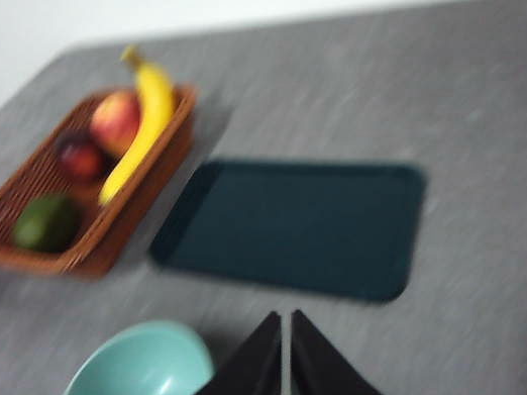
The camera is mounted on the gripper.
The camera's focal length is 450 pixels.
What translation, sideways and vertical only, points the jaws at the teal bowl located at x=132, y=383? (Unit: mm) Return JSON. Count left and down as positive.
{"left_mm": 125, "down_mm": 192}
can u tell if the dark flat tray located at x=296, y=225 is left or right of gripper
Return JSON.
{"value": "right"}
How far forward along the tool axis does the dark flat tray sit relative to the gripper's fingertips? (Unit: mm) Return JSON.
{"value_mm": 320}
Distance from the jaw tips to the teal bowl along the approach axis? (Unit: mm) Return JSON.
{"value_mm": 198}
